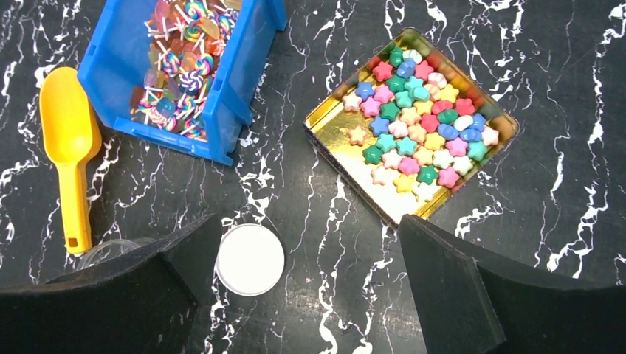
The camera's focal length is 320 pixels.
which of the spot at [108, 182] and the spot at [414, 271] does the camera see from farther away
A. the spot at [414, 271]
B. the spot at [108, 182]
B
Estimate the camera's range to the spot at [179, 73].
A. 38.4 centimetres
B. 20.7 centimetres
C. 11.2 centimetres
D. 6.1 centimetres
A
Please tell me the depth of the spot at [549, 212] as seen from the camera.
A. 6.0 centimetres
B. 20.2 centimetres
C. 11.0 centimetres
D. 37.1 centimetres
D
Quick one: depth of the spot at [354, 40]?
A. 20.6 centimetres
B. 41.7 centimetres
B
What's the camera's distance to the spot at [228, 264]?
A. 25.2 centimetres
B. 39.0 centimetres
B
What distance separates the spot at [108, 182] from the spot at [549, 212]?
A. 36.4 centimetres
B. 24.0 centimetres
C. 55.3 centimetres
C
